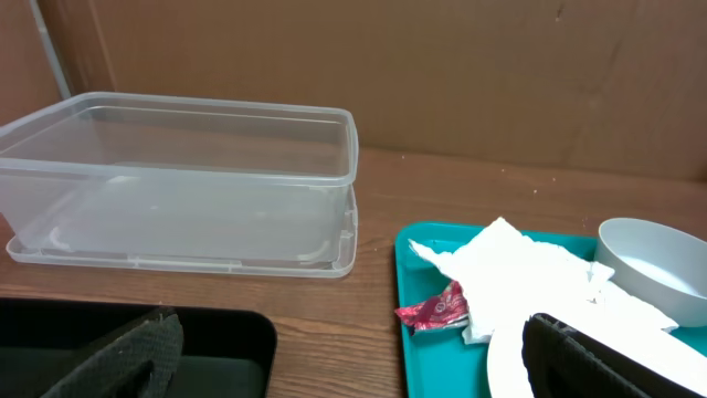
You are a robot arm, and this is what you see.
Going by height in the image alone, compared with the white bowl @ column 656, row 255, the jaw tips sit lower.
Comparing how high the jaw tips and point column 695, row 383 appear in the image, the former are higher.
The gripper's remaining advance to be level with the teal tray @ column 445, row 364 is 117 millimetres.
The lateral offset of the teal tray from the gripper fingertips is 68 millimetres to the right.
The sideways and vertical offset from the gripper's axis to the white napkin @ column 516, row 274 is 150 millimetres to the right and 137 millimetres down.
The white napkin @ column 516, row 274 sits 284 millimetres from the gripper's fingertips.
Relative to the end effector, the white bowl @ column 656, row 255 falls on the right.
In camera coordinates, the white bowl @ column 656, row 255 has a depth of 380 millimetres.
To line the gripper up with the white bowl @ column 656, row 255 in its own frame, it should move 322 millimetres to the right and 148 millimetres down.
